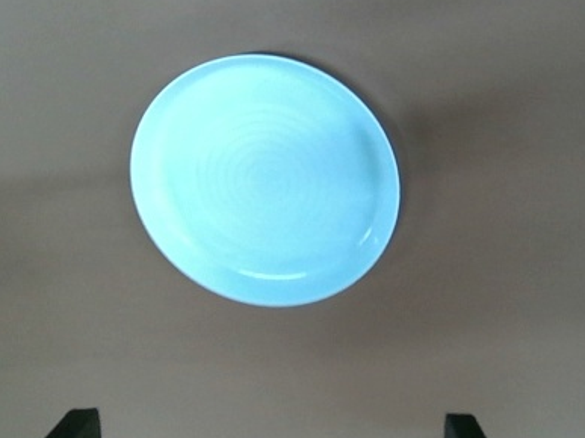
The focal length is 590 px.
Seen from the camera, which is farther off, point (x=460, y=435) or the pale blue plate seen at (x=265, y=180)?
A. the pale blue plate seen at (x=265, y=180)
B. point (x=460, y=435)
A. the pale blue plate seen at (x=265, y=180)
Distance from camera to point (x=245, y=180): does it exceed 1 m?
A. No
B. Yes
A. No
